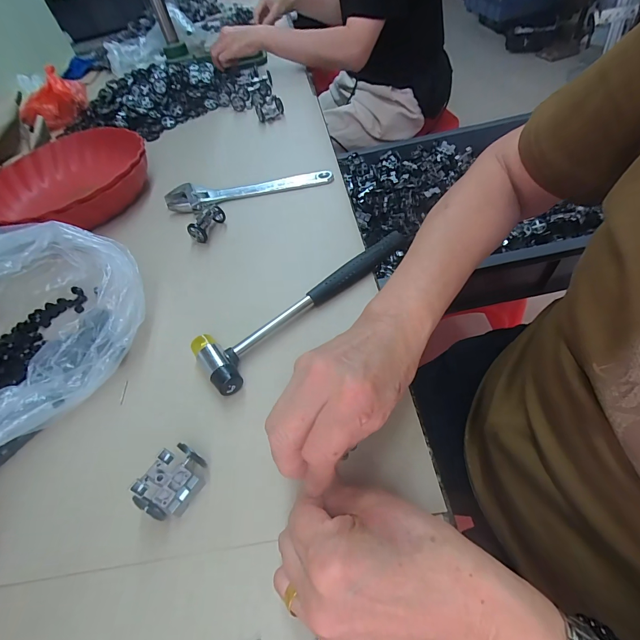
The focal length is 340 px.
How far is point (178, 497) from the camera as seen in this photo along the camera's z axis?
246 millimetres

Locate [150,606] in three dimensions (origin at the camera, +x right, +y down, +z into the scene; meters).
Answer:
(-0.110, 0.187, 0.222)

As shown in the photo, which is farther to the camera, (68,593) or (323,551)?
(68,593)

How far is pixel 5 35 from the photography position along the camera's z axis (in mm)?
1101

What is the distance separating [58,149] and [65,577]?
0.628m

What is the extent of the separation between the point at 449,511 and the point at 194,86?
864 millimetres

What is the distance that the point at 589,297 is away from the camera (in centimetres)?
21.0

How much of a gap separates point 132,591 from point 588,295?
0.353 meters

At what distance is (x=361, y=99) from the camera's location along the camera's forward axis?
2.932 feet

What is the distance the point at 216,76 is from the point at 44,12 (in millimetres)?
757

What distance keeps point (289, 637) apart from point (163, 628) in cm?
8.2

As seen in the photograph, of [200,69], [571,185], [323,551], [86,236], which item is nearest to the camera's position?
[323,551]

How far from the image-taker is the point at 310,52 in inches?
29.00

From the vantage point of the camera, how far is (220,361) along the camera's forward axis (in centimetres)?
30.0

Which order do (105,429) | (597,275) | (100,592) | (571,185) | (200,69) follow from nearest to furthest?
(597,275) → (100,592) → (571,185) → (105,429) → (200,69)

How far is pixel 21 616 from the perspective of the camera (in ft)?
0.741

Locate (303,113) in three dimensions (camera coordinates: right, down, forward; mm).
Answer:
(-29, -378, 622)

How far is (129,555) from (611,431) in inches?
12.61

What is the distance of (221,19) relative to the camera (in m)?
1.122

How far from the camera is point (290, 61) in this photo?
0.757 meters

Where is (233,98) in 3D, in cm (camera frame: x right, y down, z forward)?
(-17.6, -44.9, 69.0)

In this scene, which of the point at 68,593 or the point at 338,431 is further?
the point at 68,593

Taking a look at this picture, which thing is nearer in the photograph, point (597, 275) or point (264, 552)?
point (597, 275)
